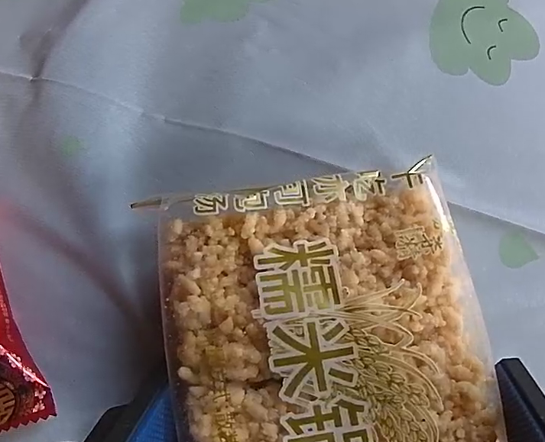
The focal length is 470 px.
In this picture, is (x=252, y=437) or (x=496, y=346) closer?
(x=252, y=437)

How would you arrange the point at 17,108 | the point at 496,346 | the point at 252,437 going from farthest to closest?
the point at 17,108 > the point at 496,346 > the point at 252,437

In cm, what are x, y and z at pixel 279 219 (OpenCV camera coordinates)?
(0.2, 0.0, 11.3)

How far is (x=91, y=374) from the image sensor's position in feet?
0.378

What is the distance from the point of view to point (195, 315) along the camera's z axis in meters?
0.105

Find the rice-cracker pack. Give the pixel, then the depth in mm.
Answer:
(329, 388), 96 mm

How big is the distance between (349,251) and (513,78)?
4.02 inches

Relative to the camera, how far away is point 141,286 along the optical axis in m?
0.124

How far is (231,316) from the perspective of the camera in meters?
0.104

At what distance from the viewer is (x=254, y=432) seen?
95 mm

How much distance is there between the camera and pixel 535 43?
0.157 metres

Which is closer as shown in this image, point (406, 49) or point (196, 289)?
point (196, 289)

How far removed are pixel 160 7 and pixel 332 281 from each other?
0.399 feet

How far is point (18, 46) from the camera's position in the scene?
153 mm

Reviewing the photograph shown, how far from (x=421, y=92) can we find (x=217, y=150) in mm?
70

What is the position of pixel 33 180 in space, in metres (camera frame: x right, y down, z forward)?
(-0.076, -0.013, 0.134)

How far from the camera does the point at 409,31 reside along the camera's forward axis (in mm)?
157

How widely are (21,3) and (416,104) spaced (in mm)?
163
